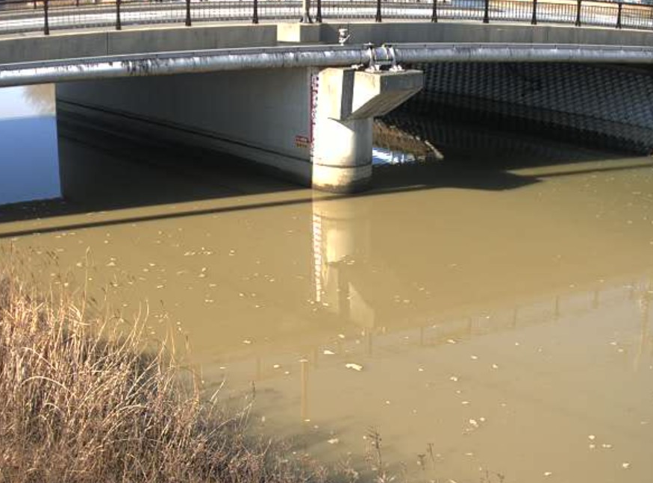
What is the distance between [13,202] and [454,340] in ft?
34.0

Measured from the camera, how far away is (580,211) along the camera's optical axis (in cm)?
1852

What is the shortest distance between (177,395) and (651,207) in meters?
14.5

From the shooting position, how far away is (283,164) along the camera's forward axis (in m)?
20.3

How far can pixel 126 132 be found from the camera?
2571cm

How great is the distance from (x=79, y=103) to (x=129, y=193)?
398 inches

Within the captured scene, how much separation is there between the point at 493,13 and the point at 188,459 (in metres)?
22.4

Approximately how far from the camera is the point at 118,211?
17.6 metres

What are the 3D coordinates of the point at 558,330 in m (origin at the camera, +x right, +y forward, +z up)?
(2.99, 12.01, -1.15)

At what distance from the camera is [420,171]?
71.5ft

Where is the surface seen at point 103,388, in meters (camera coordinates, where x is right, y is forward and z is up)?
(-1.57, 6.52, -1.04)

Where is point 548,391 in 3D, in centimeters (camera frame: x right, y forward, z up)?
(237, 995, -160)

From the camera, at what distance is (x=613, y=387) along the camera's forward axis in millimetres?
10132

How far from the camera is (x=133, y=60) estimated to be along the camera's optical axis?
16187 mm

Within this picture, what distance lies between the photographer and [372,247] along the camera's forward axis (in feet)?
52.0

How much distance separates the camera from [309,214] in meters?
17.8

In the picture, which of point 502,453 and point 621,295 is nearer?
point 502,453

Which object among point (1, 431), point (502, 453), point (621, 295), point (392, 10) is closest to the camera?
point (1, 431)

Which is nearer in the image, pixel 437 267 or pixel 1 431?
pixel 1 431

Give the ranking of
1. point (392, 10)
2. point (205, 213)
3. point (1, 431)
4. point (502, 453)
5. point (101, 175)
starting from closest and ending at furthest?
point (1, 431) → point (502, 453) → point (205, 213) → point (101, 175) → point (392, 10)

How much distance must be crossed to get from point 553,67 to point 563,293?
16.3 m

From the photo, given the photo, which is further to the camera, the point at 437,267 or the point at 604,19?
the point at 604,19

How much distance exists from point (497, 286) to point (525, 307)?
0.92 meters
